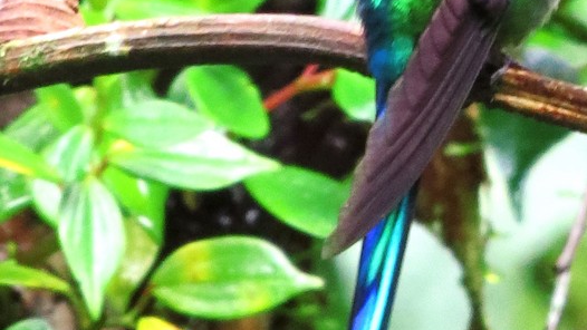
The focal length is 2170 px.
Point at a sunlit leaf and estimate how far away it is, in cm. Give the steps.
Pixel: (228, 278)
Edge pixels: (152, 280), (319, 278)
Size in pixels = sqrt((319 - 152)**2 + (280 - 278)**2) = 167 px
Physical size ~ 3.2 cm
Depth = focal length * physical size / size in pixels = 2170 * 3.2 / 167 = 41.6 cm
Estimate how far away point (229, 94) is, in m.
0.425
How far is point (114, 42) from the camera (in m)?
0.338
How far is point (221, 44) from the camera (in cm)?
34.1
